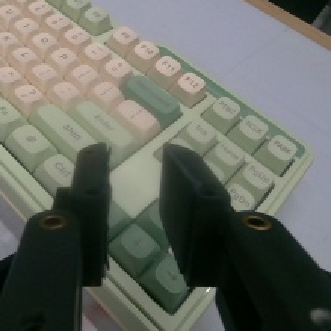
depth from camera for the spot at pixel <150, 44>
0.218 metres
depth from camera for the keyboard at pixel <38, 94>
0.172 metres
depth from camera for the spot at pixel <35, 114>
0.164 metres
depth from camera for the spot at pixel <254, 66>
0.328 metres
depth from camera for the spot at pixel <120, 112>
0.182 metres
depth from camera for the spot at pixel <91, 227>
0.077 metres
